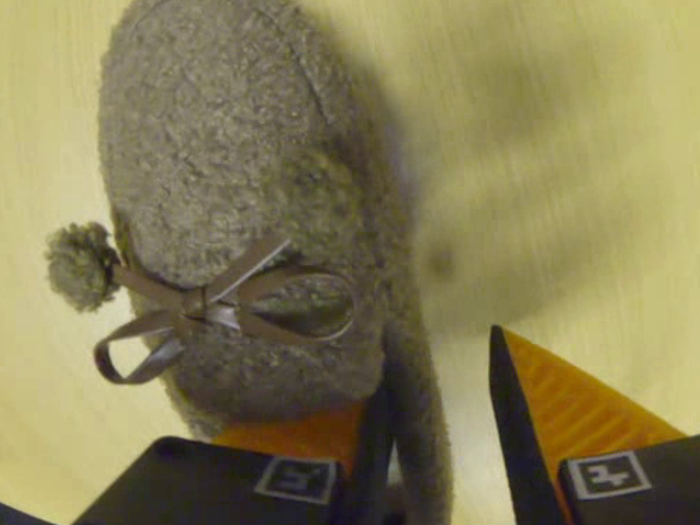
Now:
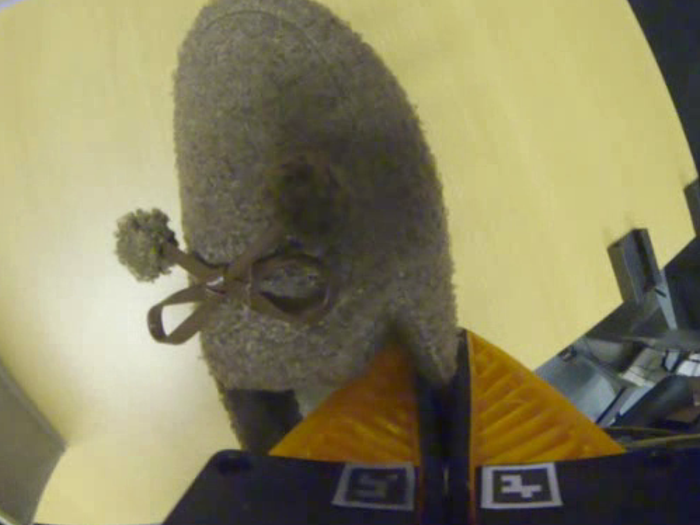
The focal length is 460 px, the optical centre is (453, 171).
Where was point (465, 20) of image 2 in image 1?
out of view
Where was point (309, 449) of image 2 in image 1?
on the gripper
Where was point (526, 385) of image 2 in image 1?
on the gripper
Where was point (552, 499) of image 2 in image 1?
on the gripper
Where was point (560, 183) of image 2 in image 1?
out of view
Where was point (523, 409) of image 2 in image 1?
on the gripper
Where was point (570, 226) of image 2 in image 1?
out of view
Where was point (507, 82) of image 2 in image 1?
[663, 65]
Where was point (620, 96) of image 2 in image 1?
out of view
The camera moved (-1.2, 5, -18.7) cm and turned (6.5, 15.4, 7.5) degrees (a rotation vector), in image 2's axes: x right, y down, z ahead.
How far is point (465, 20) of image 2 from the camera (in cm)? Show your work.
Match in image 1: out of view, so can't triangulate
Estimated depth ≈ 39.7 cm
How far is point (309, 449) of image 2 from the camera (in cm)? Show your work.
Match in image 1: it moves with the camera, so can't triangulate
Estimated depth ≈ 7.6 cm
